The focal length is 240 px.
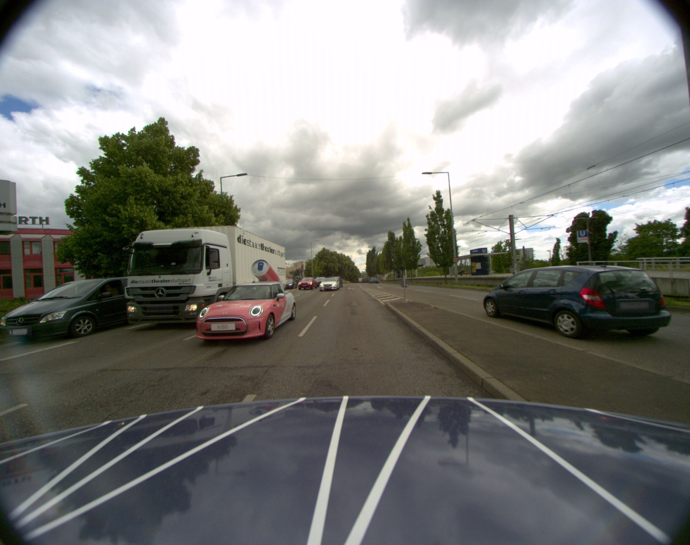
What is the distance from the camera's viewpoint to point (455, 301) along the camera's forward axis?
1283 centimetres

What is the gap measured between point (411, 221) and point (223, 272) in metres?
32.8

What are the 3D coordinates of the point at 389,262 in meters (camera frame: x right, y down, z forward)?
(8.44, -2.45, 47.29)

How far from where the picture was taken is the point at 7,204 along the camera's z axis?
50.4 feet

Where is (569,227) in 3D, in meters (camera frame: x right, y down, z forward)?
(38.71, -8.25, 41.98)

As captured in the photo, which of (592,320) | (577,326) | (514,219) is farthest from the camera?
(514,219)

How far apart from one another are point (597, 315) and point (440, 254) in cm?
2184

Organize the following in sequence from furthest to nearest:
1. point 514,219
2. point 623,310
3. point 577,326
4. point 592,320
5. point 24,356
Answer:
point 514,219, point 24,356, point 577,326, point 592,320, point 623,310

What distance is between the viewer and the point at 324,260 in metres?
75.2

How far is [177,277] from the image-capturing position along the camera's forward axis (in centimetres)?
737

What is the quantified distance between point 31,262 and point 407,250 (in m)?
43.0

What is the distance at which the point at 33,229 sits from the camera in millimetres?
25011

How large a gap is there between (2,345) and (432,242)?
27.6 m

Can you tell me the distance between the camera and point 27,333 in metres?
6.59

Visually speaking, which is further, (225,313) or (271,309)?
(271,309)

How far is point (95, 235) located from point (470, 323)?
59.4 ft

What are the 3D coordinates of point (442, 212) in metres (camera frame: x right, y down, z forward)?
(10.48, -6.80, 26.36)

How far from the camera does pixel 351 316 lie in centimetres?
960

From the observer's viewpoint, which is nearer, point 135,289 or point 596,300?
point 596,300

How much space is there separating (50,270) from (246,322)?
114 ft

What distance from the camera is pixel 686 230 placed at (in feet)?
96.7

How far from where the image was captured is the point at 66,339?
22.9 ft

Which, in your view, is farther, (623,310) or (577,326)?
(577,326)
